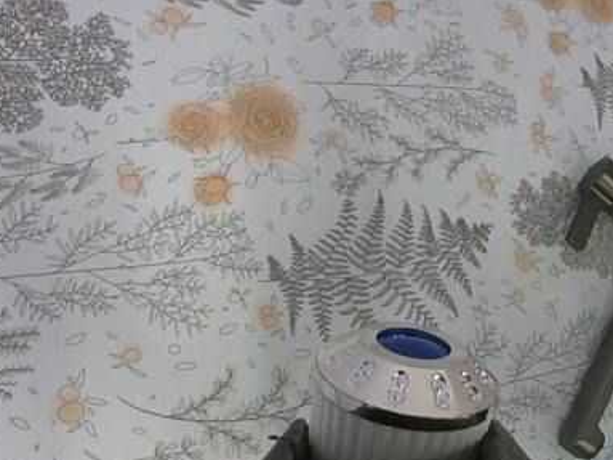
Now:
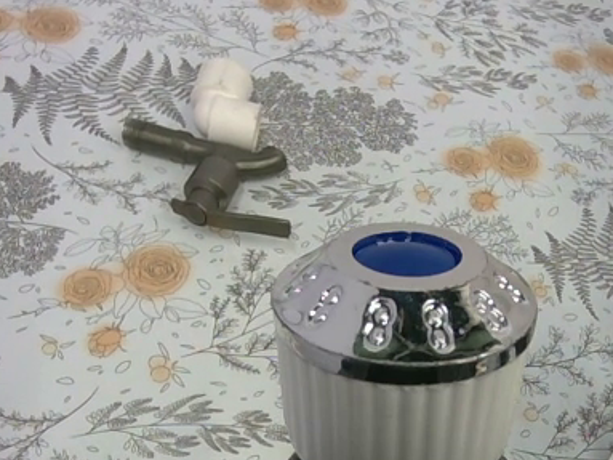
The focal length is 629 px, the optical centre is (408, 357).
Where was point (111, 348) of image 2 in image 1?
out of view
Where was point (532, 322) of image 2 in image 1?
moved
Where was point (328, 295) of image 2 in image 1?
moved
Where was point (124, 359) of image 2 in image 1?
out of view
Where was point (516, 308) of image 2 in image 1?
moved
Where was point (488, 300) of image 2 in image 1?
moved
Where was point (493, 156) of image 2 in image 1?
[236, 118]
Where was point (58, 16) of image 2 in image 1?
out of view
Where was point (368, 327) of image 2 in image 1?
moved
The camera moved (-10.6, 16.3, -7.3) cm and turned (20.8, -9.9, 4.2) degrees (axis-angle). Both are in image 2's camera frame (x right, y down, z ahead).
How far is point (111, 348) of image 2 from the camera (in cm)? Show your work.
In image 1: out of view, so can't triangulate
Depth by eye ≈ 36.1 cm
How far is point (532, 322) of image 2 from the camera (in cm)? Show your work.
In image 1: it moved, so can't triangulate
Depth by eye ≈ 9.2 cm
